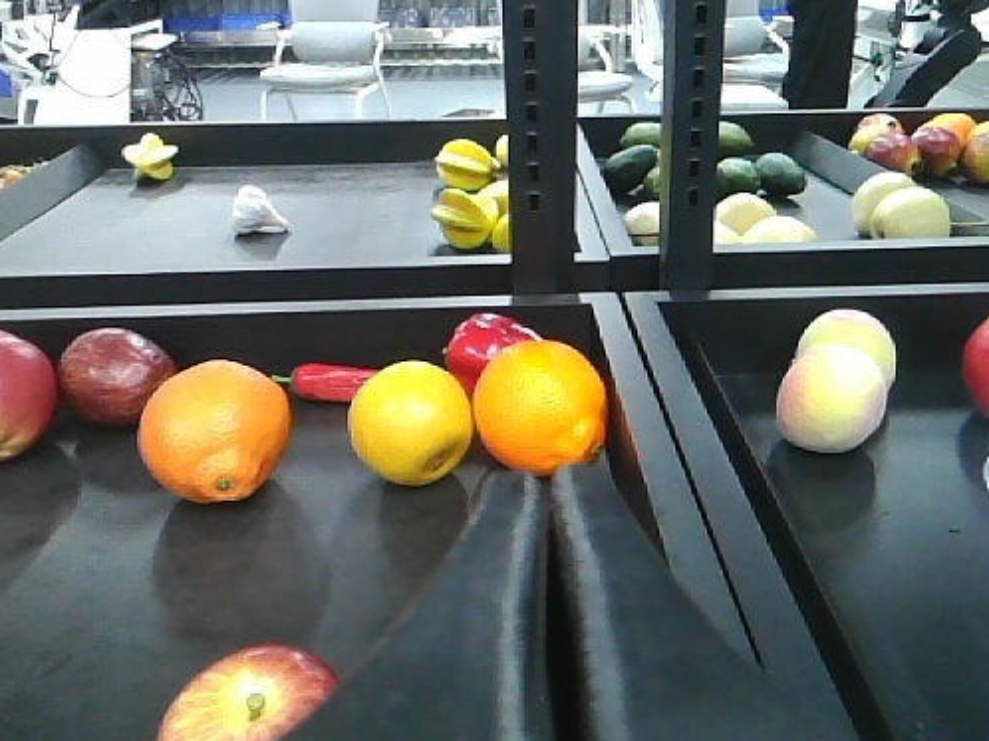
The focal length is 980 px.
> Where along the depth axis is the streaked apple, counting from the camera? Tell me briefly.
Maybe 15 inches.
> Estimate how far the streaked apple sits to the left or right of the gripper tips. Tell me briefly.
Just about 5 inches left.
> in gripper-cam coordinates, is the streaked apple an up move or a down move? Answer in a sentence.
Shift down.
